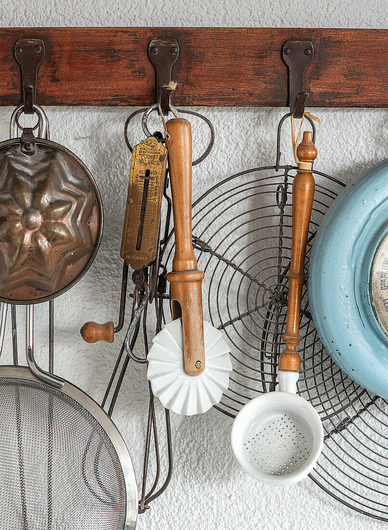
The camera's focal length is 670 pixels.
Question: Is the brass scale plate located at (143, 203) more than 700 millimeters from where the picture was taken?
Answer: no

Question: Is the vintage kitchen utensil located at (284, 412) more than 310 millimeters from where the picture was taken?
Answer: yes

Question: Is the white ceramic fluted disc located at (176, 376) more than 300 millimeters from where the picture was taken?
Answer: yes

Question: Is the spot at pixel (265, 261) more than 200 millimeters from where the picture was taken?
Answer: yes

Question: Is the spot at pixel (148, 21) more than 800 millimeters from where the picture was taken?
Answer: no

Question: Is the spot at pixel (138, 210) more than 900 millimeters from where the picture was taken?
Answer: no

